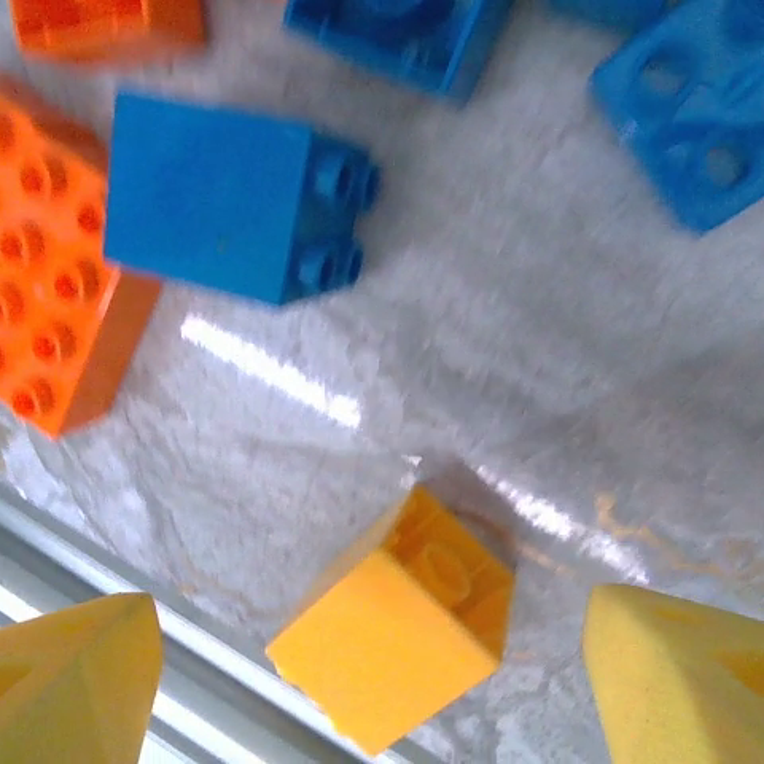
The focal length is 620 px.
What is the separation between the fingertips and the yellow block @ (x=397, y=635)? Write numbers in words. Twenty-eight millimetres
